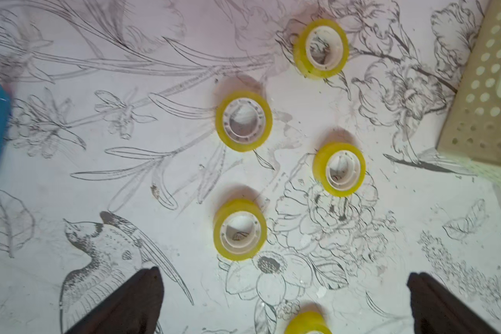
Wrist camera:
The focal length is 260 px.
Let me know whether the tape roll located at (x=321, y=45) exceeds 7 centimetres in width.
No.

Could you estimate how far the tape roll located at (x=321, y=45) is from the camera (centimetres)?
25.0 centimetres from the camera.

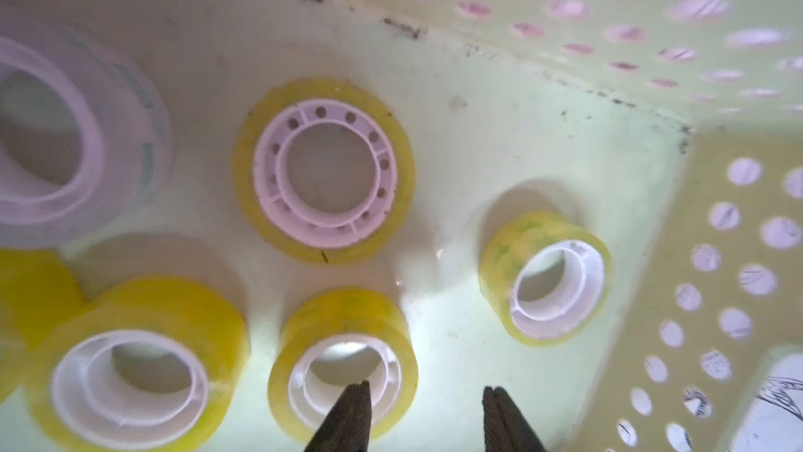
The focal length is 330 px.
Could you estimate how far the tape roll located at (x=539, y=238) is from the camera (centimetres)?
10.9 centimetres from the camera.

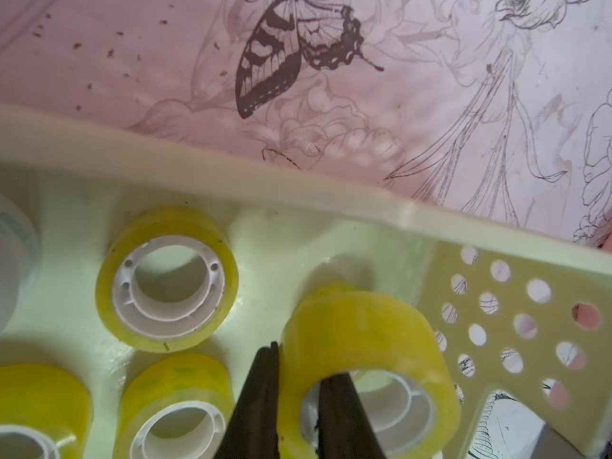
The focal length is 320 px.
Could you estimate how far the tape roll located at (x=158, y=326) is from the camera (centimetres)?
11.3 centimetres from the camera.

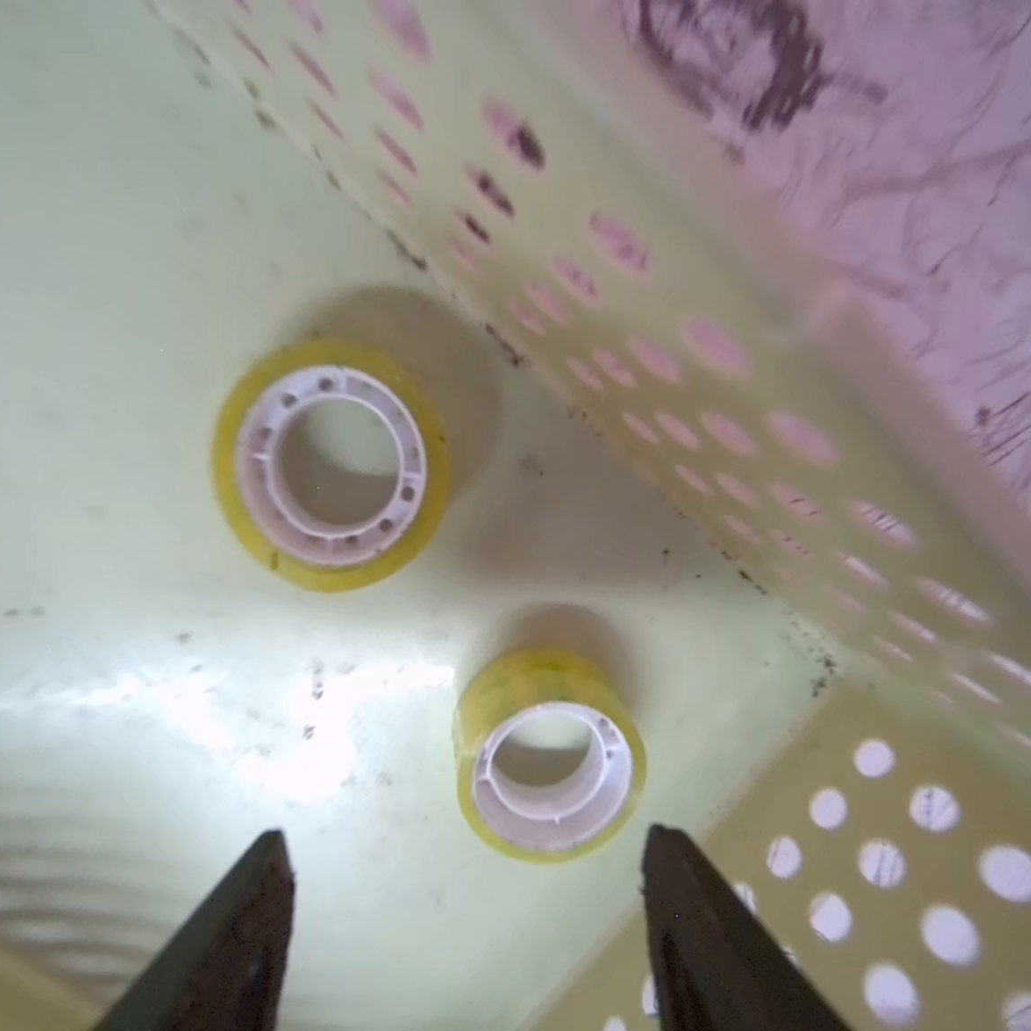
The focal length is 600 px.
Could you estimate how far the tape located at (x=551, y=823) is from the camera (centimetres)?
14.5 centimetres from the camera.

